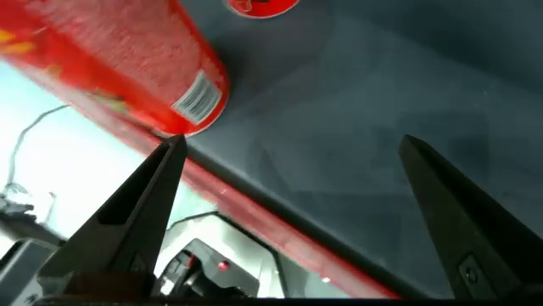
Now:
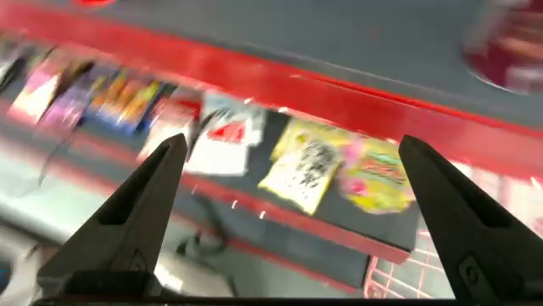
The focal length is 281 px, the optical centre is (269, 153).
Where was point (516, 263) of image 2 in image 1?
on the gripper
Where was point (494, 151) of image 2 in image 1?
out of view
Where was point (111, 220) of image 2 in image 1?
on the gripper
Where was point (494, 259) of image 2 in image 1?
on the gripper
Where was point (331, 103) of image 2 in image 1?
out of view
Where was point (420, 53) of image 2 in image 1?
out of view
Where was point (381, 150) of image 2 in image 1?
hidden
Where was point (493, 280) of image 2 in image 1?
on the gripper
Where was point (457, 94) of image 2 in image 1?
out of view
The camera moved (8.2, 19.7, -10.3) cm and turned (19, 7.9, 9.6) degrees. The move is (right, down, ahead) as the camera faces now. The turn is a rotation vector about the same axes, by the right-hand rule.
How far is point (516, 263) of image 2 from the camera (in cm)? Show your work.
Match in image 1: it moves with the camera, so can't triangulate
Depth: about 6.6 cm
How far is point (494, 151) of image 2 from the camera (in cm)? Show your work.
Match in image 1: out of view, so can't triangulate
Depth: about 21.1 cm
